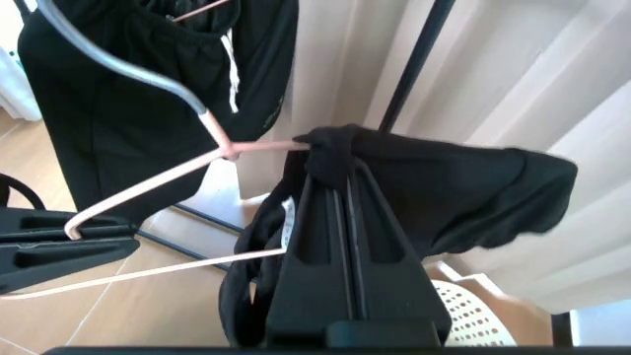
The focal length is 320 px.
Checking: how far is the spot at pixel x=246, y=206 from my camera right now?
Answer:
1316mm, roughly.
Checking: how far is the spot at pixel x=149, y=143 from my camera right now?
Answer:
533mm, roughly.
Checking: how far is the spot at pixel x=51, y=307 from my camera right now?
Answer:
1013mm, roughly.
